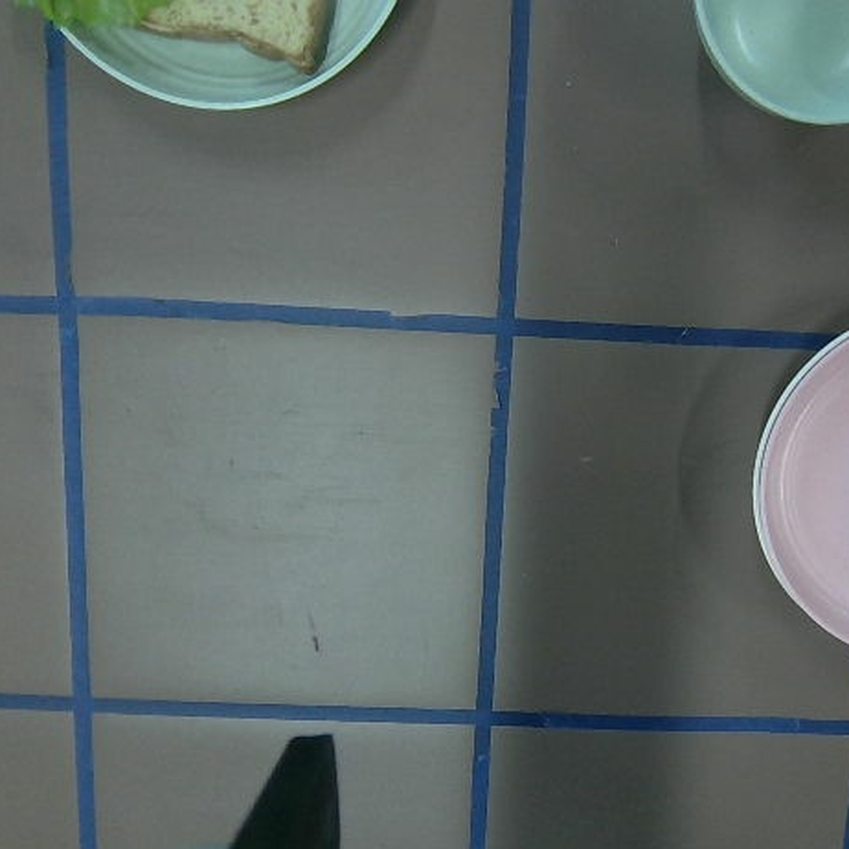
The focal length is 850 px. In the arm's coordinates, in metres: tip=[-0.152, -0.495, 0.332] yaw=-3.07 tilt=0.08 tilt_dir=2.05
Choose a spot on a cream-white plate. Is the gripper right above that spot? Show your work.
Cream-white plate: pixel (203, 74)
Where the gripper would land: (526, 435)
Offset right in the image ≈ -0.169 m
Offset up in the image ≈ 0.198 m
Image right, in the arm's axes = (cos(yaw), sin(yaw)) = (cos(-3.07), sin(-3.07)) = (-0.997, -0.072)
Image up, in the arm's axes = (-sin(yaw), cos(yaw)) = (0.072, -0.997)
Move = offset right · image right + offset up · image up = -0.169 · (-0.997, -0.072) + 0.198 · (0.072, -0.997) = (0.183, -0.185) m
Target = tip + move = (-0.152, -0.495) + (0.183, -0.185) = (0.031, -0.680) m
Distance to move = √(0.183² + (-0.185)²) = 0.260 m
Lined up (within 0.02 m)? 0.260 ≥ 0.02, so no
